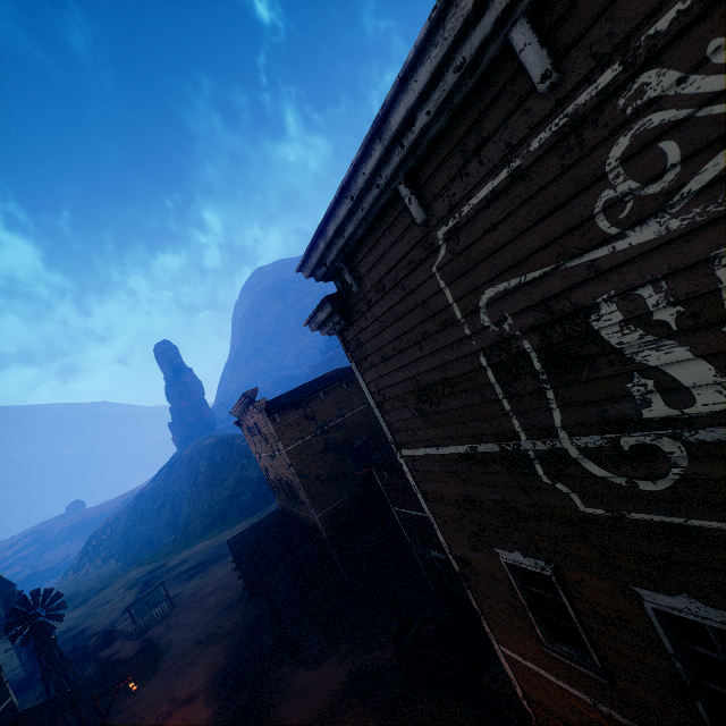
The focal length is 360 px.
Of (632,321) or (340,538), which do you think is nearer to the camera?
(632,321)

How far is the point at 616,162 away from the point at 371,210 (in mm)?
2773

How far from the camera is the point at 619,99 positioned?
96.3 inches

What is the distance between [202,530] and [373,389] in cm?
6283

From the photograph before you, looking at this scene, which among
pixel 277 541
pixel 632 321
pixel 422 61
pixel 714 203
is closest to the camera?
pixel 714 203

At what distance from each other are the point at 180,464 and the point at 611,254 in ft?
286

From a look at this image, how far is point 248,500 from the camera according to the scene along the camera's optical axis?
57781 mm

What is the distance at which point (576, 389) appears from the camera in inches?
138

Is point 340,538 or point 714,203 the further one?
point 340,538

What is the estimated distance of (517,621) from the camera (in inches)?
233

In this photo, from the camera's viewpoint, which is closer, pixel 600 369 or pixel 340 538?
pixel 600 369

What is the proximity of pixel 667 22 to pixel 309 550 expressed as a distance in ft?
93.2

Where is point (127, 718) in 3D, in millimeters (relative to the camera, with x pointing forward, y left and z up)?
(19469, 12624, -19073)

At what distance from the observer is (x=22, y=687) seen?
1230 inches

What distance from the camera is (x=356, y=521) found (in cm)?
2034

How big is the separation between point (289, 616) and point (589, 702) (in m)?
18.2

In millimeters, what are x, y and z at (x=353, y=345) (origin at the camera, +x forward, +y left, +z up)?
(6750, 179, 327)

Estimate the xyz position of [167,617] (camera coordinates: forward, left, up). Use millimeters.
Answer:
(30922, 16669, -21694)

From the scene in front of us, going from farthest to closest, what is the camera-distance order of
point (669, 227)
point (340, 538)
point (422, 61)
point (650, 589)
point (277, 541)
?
point (277, 541) > point (340, 538) > point (650, 589) > point (422, 61) > point (669, 227)

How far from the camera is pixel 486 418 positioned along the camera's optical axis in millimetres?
4660

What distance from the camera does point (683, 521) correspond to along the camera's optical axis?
317 cm

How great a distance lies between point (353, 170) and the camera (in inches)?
170

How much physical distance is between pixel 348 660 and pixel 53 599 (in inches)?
733
